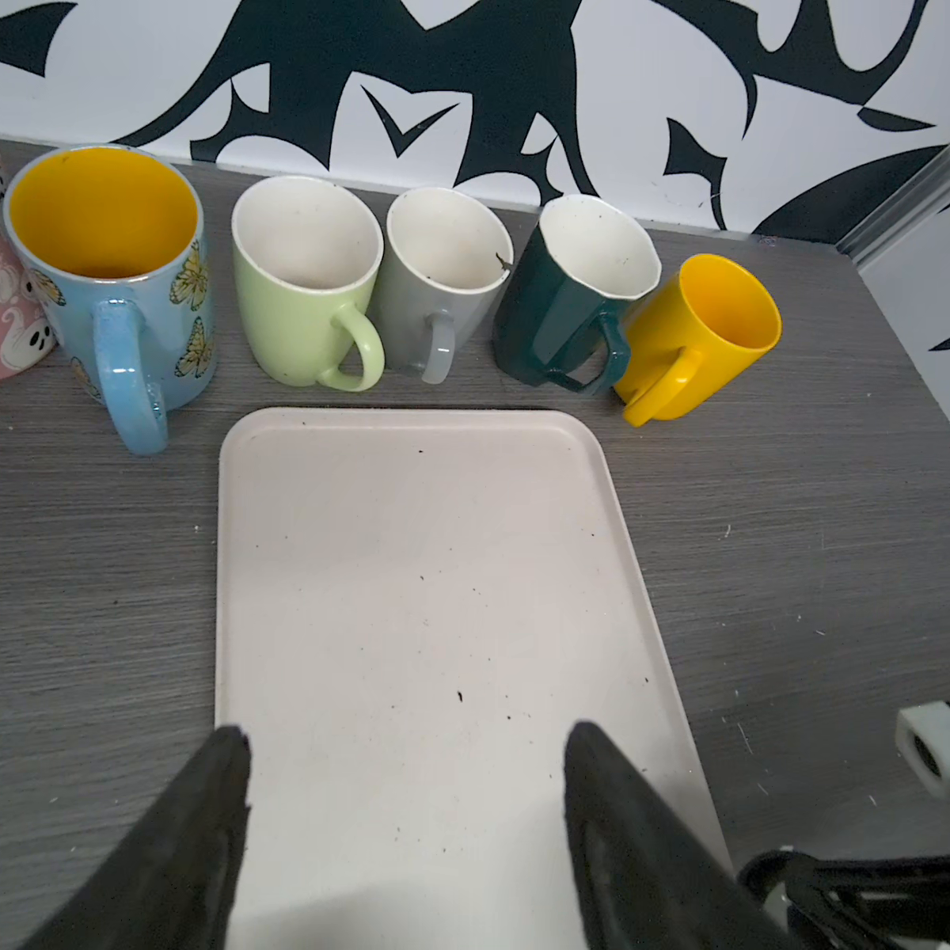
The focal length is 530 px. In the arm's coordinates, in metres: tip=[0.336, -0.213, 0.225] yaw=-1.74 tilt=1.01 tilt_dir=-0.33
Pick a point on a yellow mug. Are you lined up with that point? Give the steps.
Yellow mug: at (717, 344)
Where the gripper would land, going straight down: (294, 777)
Offset right in the picture ≈ 0.248 m
Offset up in the picture ≈ 0.229 m
Picture right, in the arm's axes = (cos(yaw), sin(yaw)) = (cos(-1.74), sin(-1.74)) = (-0.168, -0.986)
Picture up, in the arm's axes = (-sin(yaw), cos(yaw)) = (0.986, -0.168)
Move = offset right * picture right + offset up * picture up = 0.248 * (-0.168, -0.986) + 0.229 * (0.986, -0.168) = (0.184, -0.283) m
Target = tip + move = (0.336, -0.213) + (0.184, -0.283) = (0.520, -0.496) m
Distance to move = sqrt(0.184^2 + (-0.283)^2) = 0.338 m
Lined up (within 0.02 m)? 0.338 >= 0.02, so no
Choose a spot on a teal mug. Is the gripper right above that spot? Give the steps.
Teal mug: at (590, 302)
Where the gripper would land, going straight down: (294, 777)
Offset right in the picture ≈ 0.149 m
Offset up in the picture ≈ 0.233 m
Picture right, in the arm's axes = (cos(yaw), sin(yaw)) = (cos(-1.74), sin(-1.74)) = (-0.168, -0.986)
Picture up, in the arm's axes = (-sin(yaw), cos(yaw)) = (0.986, -0.168)
Move = offset right * picture right + offset up * picture up = 0.149 * (-0.168, -0.986) + 0.233 * (0.986, -0.168) = (0.205, -0.186) m
Target = tip + move = (0.336, -0.213) + (0.205, -0.186) = (0.541, -0.399) m
Distance to move = sqrt(0.205^2 + (-0.186)^2) = 0.277 m
Lined up (within 0.02 m)? 0.277 >= 0.02, so no
